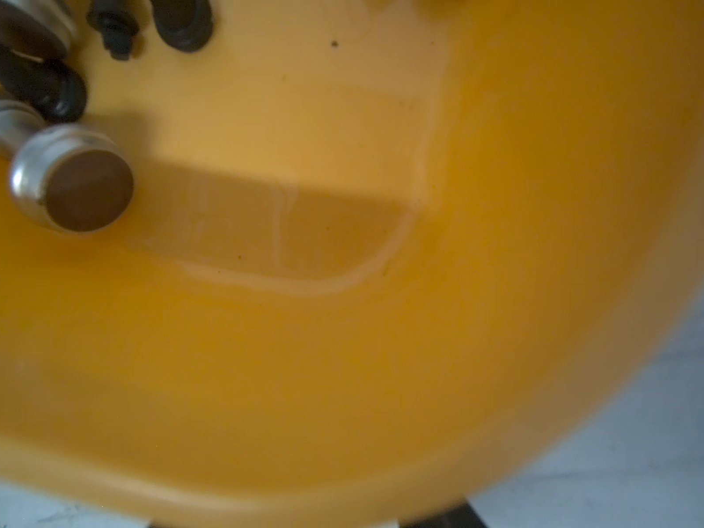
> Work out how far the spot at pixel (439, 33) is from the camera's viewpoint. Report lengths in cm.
8.4cm
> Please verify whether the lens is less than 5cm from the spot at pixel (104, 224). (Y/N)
N
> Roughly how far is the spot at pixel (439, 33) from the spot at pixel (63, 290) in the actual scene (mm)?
115mm
